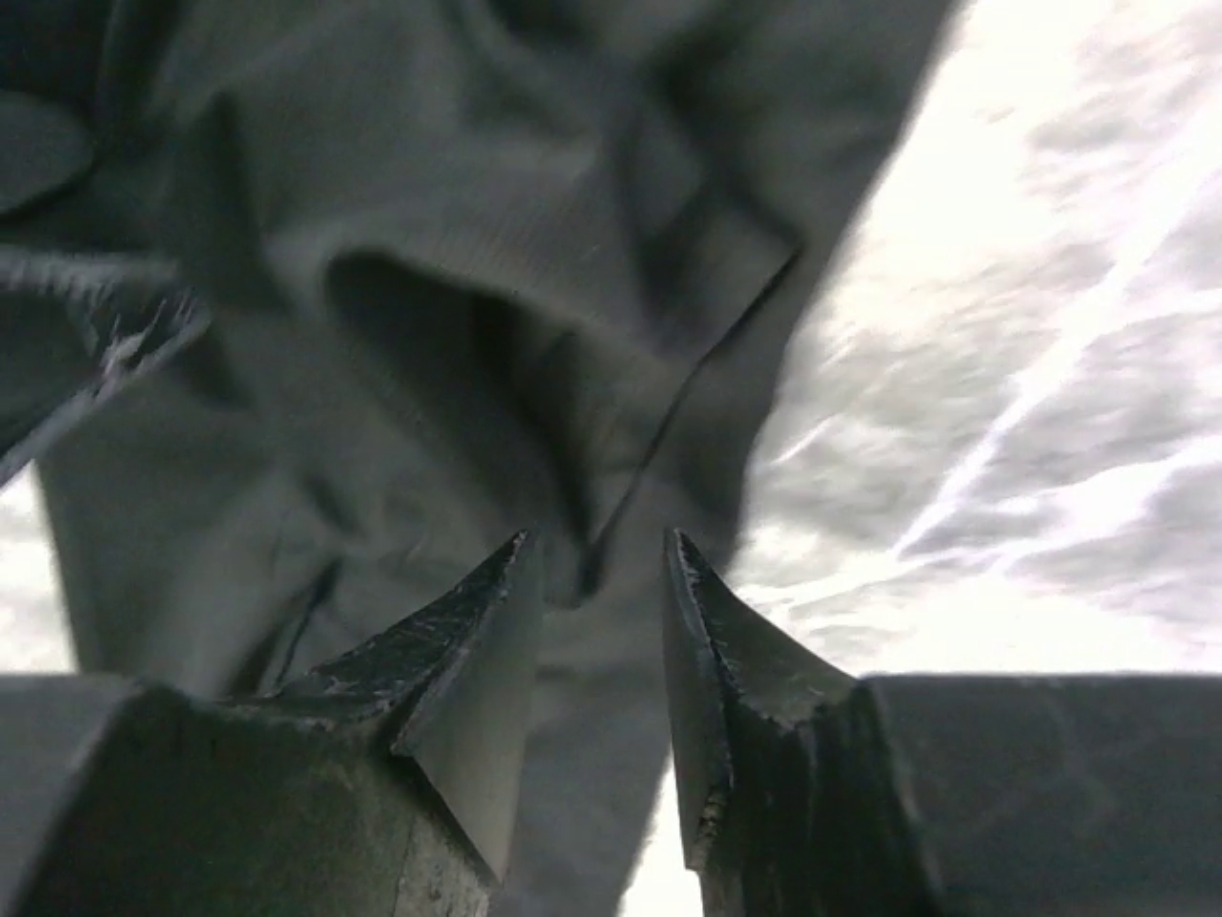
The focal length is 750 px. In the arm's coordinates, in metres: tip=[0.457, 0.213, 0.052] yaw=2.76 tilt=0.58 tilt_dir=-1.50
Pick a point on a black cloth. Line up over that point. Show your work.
Black cloth: at (503, 247)
Going straight down, the gripper lands at: (642, 487)
Gap right in the picture ≈ -0.026 m
Gap up in the picture ≈ 0.055 m
Picture right, in the arm's axes = (cos(yaw), sin(yaw)) = (cos(2.76), sin(2.76)) = (-0.928, 0.372)
Picture up, in the arm's axes = (-sin(yaw), cos(yaw)) = (-0.372, -0.928)
Move = gap right × picture right + gap up × picture up = -0.026 × (-0.928, 0.372) + 0.055 × (-0.372, -0.928) = (0.004, -0.061) m
New position = tip + move = (0.457, 0.213) + (0.004, -0.061) = (0.461, 0.152) m
Length of the move = √(0.004² + (-0.061)²) = 0.061 m
Lined up to begin with (within 0.02 m)? 0.061 ≥ 0.02, so no
